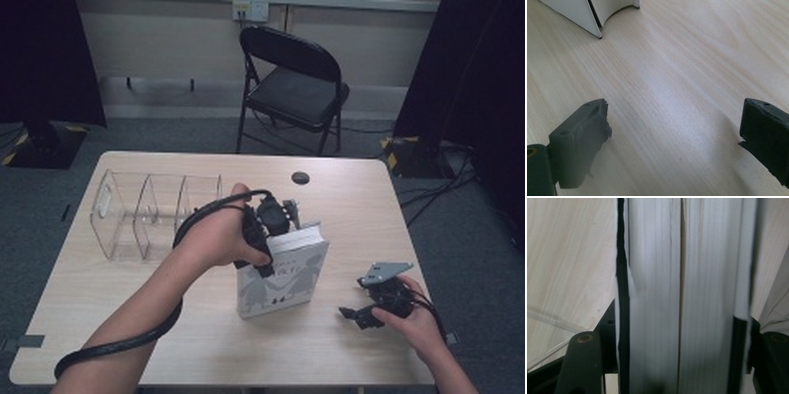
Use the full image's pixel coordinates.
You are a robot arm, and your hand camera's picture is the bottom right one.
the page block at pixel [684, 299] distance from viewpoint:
6 centimetres
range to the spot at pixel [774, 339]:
7 centimetres
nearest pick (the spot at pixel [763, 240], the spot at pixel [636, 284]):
the spot at pixel [636, 284]
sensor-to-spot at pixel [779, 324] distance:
34 centimetres
